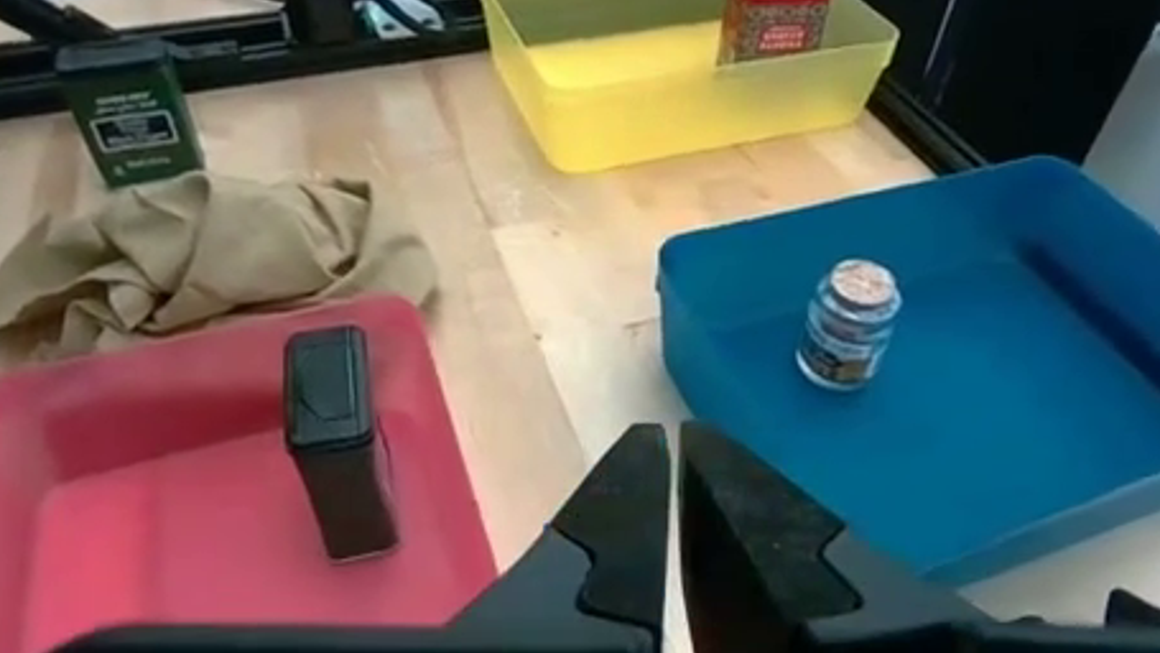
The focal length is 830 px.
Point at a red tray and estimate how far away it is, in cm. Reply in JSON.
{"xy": [116, 511], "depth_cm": 35.3}
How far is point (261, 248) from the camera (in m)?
0.374
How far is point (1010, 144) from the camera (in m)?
1.744
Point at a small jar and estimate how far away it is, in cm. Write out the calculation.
Position in the image: (842, 345)
Edges: (828, 385), (869, 262)
Size in pixels = sqrt((869 - 828)^2 + (385 - 262)^2) = 130 px
Physical size: about 6.4 cm
Distance = focal length * physical size / size in pixels = 830 * 6.4 / 130 = 40.9 cm
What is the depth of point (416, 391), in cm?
38.5
